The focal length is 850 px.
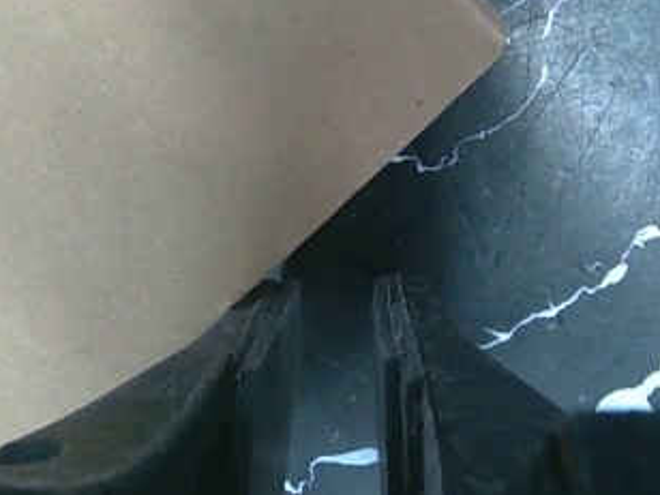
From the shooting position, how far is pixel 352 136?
0.383 feet

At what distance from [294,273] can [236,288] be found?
3.2 centimetres

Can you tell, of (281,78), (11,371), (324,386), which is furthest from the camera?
(324,386)

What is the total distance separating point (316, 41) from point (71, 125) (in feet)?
0.12

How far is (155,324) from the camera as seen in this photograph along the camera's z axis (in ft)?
0.43

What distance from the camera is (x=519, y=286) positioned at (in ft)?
0.51

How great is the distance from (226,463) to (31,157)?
5.3 cm

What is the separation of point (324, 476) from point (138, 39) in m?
0.10

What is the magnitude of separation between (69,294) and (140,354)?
0.046 feet

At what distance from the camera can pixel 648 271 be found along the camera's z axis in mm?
150

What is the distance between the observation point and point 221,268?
126 mm

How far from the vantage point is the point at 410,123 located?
0.379ft

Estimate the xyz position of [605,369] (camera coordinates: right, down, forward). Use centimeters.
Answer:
(5.2, 2.3, 15.8)

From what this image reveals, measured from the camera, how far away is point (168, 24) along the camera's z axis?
0.373ft

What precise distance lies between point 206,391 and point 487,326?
78mm

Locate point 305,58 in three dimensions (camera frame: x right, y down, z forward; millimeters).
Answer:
(-3, -26, 113)

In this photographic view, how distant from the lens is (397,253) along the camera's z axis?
15.5 centimetres

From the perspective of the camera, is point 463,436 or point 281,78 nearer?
point 463,436

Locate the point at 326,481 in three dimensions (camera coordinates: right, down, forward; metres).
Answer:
(0.000, 0.047, 0.173)

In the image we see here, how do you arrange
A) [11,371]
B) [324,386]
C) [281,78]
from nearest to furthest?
[281,78] < [11,371] < [324,386]

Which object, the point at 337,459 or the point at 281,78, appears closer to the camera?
the point at 281,78

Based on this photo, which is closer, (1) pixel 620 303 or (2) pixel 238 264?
(2) pixel 238 264

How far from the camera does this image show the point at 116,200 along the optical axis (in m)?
0.12
